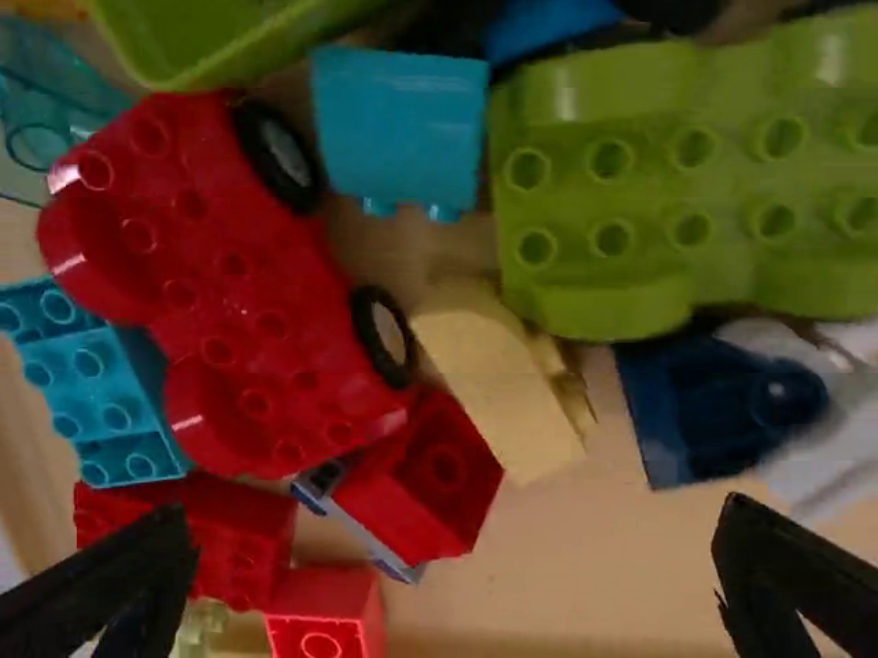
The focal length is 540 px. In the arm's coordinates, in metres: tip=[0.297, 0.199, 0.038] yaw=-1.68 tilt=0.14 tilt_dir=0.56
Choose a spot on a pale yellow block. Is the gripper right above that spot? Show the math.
Pale yellow block: pixel (497, 384)
Going straight down, the gripper lands at: (464, 437)
Error right in the image ≈ 0.008 m
Error up in the image ≈ 0.014 m
Image right, in the arm's axes = (cos(yaw), sin(yaw)) = (cos(-1.68), sin(-1.68)) = (-0.109, -0.994)
Image up, in the arm's axes = (-sin(yaw), cos(yaw)) = (0.994, -0.109)
Move = error right · image right + error up · image up = 0.008 · (-0.109, -0.994) + 0.014 · (0.994, -0.109) = (0.013, -0.009) m
Target = tip + move = (0.297, 0.199) + (0.013, -0.009) = (0.310, 0.190) m
Distance to move = √(0.013² + (-0.009)²) = 0.016 m
Lined up (within 0.02 m)? 0.016 < 0.02, so yes
